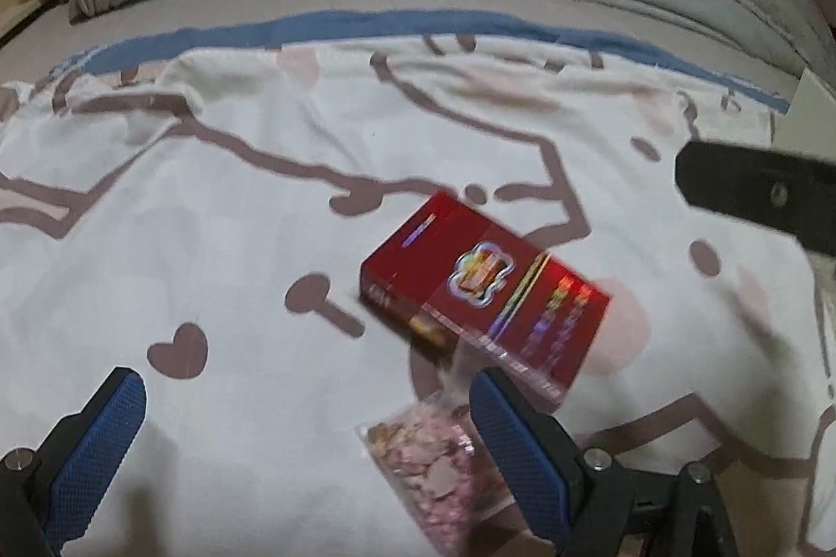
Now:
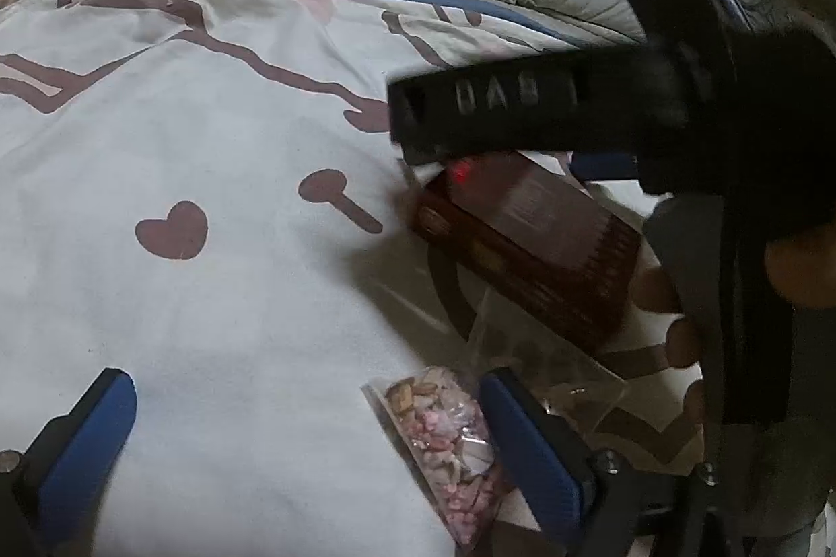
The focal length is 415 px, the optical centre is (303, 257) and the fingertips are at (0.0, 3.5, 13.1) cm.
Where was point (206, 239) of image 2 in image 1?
[207, 358]
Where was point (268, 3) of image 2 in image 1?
[249, 78]
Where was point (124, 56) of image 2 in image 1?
[119, 165]
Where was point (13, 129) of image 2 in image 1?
[32, 261]
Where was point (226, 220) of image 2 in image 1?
[223, 339]
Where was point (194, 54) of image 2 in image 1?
[184, 151]
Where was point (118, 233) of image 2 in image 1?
[134, 358]
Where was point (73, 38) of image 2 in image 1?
[71, 149]
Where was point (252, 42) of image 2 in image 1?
[239, 124]
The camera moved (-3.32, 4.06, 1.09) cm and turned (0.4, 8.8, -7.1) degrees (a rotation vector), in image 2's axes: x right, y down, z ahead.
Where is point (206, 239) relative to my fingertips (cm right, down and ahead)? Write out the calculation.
Match in image 1: (207, 358)
Lens distortion: small
With the camera's turn undone = (207, 358) rotated by (-0.4, -8.8, 7.1) degrees = (124, 349)
Parallax in y = 349 - 239 = 110 px
Pixels from centre = 349 - 257 = 92 px
Depth = (focal length · move down - pixels from centre · move ahead) / parallax = (415 · 4.06 - 92 · 1.09) / 110 = (1684.9 - 100.28) / 110 = 1584.62 / 110 = 14.4 cm
Right of the camera = (x - centre x) · depth / focal length = (206 - 303) · 14.4 / 415 = -3.4 cm
Down from the camera = (y - centre y) · depth / focal length = (239 - 257) · 14.4 / 415 = -0.6 cm
Offset = (right, down, depth) - fingertips = (-3.4, -0.6, 14.4) - (0.0, 3.5, 13.1) = (-3.4, -4.1, 1.3) cm
Between the fingers? no
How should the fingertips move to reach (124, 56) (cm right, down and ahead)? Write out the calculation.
Match in image 1: (119, 165)
Lens distortion: too large to triangulate
Depth ≈ 18.4 cm
Right of the camera ≈ -9.4 cm
Down from the camera ≈ -10.5 cm
Offset = (right, down, depth) - fingertips = (-9.4, -10.5, 18.4) - (0.0, 3.5, 13.1) = (-9.4, -14.0, 5.3) cm
Between the fingers? no
